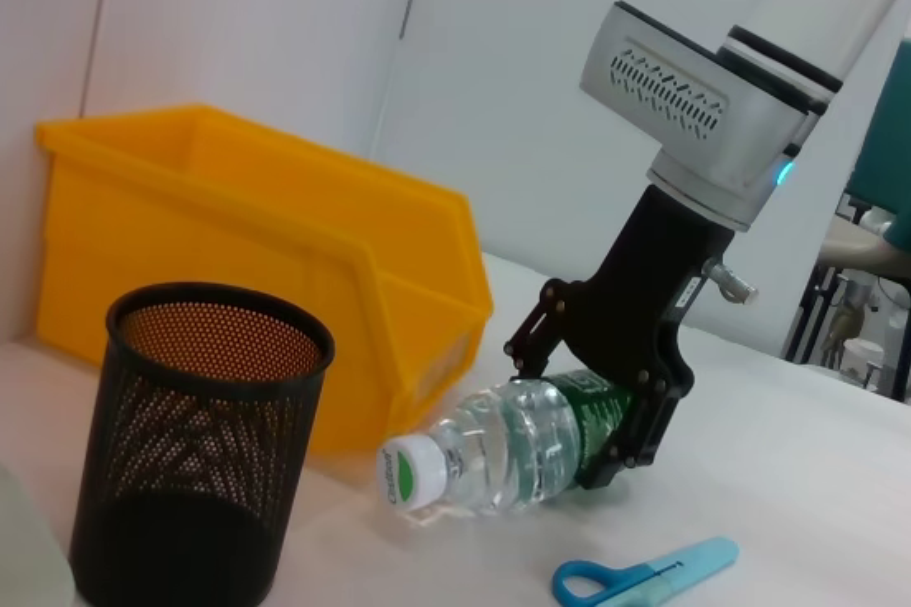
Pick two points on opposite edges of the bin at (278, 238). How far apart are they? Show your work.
True span ~ 24.2 cm
Opposite edges: (44, 204), (475, 355)
Span in the image = sqrt((475 - 44)**2 + (355 - 204)**2) = 457 px
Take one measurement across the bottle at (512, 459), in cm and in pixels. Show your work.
True span ~ 5.7 cm
Opposite edges: (486, 390), (529, 505)
Span in the image = sqrt((529 - 486)**2 + (505 - 390)**2) = 123 px
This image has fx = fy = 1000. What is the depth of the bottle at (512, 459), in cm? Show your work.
Distance = focal length * true span / span in the image = 1000 * 5.7 / 123 = 46.3 cm
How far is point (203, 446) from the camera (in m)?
0.349
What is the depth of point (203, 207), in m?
0.476
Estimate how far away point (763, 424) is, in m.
0.692
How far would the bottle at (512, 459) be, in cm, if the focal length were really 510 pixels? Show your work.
Distance = focal length * true span / span in the image = 510 * 5.7 / 123 = 23.6 cm
